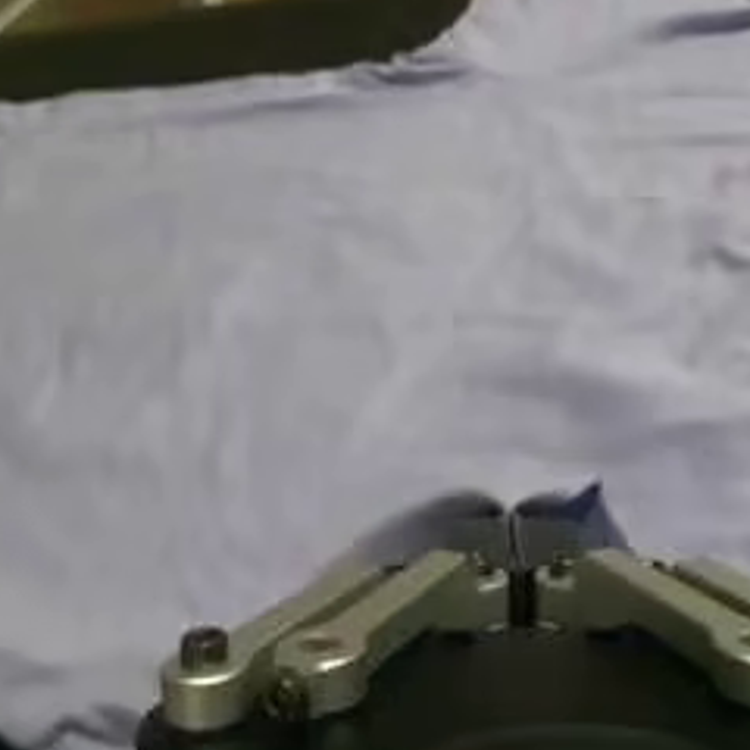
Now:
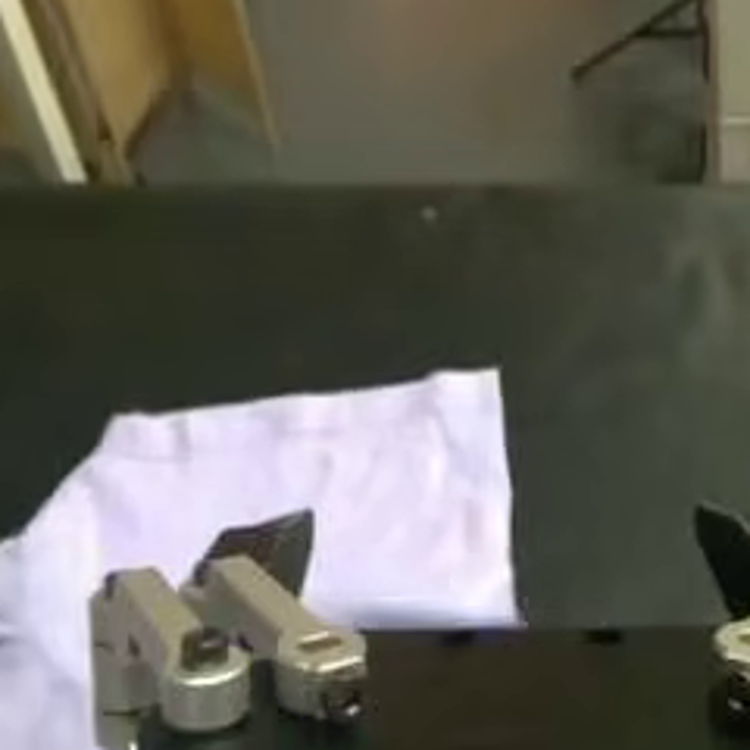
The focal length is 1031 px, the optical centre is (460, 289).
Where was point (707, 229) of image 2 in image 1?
out of view
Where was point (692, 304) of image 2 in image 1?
out of view
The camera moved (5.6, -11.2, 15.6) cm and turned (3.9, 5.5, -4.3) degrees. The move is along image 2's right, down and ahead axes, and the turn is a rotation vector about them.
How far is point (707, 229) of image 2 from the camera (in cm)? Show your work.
In image 1: out of view, so can't triangulate
Depth ≈ 45.2 cm
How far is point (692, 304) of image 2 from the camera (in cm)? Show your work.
In image 1: out of view, so can't triangulate
Depth ≈ 41.2 cm
